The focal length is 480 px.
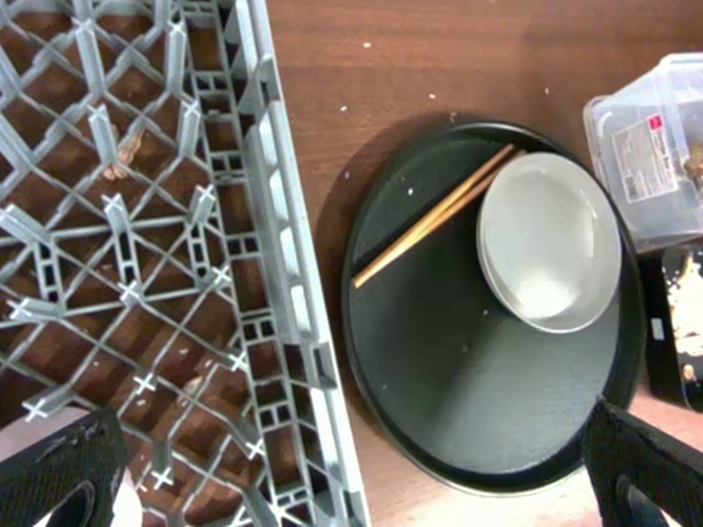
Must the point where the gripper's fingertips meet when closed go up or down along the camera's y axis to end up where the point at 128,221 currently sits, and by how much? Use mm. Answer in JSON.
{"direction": "up", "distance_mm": 62}

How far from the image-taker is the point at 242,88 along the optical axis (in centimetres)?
39.3

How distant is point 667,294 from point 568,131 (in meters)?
0.214

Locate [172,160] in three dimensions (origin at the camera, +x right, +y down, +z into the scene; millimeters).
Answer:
(-139, -80, 370)

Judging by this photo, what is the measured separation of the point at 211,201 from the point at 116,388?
154 millimetres

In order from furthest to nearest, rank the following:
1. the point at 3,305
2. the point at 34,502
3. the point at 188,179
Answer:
1. the point at 188,179
2. the point at 3,305
3. the point at 34,502

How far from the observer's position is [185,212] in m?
0.367

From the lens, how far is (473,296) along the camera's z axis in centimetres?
46.4

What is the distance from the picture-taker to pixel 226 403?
363 mm

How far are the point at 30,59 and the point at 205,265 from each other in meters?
0.193

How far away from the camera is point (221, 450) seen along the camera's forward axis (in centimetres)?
35.0

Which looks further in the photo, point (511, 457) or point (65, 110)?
point (511, 457)

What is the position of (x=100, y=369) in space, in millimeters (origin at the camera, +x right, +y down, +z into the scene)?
(-176, 75, 334)

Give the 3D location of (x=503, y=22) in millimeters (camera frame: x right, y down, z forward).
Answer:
(171, -272, 532)

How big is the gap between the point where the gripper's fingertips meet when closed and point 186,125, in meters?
0.279

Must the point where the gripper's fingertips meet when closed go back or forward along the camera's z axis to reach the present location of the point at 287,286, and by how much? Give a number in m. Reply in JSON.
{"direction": "forward", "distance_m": 0.239}

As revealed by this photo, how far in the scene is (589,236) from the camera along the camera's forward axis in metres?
0.527

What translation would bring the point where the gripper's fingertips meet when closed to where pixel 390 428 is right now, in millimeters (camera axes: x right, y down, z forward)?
(32, 105, 304)

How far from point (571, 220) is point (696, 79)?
0.767 feet

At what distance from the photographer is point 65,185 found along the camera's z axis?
34.1 centimetres

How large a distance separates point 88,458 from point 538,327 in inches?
17.64

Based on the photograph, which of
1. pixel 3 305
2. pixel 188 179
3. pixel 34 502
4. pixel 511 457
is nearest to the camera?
pixel 34 502

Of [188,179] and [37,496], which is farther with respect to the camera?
[188,179]

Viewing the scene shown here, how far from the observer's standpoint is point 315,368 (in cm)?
31.6

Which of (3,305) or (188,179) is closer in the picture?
(3,305)

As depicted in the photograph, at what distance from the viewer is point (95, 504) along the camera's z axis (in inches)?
3.38

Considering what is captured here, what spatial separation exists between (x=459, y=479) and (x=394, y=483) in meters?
0.058
